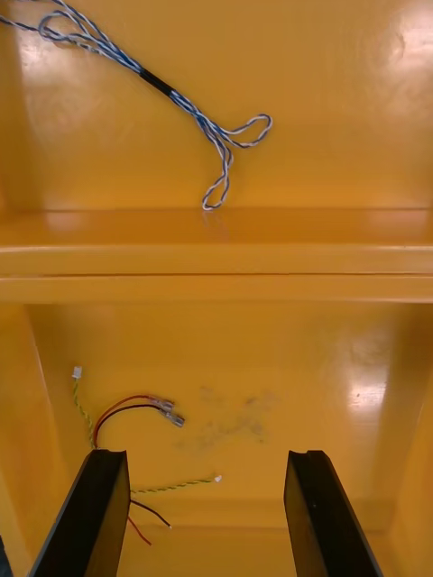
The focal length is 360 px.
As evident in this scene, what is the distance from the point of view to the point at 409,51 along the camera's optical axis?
187 mm

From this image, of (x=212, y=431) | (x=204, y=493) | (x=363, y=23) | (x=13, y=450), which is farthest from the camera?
(x=204, y=493)

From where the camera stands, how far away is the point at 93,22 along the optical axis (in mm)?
184

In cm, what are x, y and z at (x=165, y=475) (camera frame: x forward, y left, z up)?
(31.2, 3.8, -16.5)

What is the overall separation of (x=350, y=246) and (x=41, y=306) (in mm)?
207

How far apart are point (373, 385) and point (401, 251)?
5.67 inches

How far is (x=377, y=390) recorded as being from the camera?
0.898 ft

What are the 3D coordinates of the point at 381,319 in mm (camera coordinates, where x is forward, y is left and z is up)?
(250, -122, -22)

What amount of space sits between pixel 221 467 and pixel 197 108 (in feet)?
0.913

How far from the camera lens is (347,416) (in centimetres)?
28.4

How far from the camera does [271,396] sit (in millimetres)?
277

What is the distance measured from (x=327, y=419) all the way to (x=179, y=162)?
8.86 inches

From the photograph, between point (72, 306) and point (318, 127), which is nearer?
point (318, 127)

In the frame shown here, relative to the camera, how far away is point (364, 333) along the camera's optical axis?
255mm

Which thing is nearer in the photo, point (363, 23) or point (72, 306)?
point (363, 23)

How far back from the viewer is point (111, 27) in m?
0.185

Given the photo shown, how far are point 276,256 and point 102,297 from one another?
8.8 centimetres

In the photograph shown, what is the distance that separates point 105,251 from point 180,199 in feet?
0.233

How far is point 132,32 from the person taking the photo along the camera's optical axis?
0.186 metres

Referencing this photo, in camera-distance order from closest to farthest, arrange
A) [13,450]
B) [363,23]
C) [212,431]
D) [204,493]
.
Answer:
[363,23]
[13,450]
[212,431]
[204,493]

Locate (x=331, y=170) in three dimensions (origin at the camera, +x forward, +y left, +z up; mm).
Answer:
(212, -73, 70)

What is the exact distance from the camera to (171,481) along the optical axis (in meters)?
0.315

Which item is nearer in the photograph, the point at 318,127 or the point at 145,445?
the point at 318,127
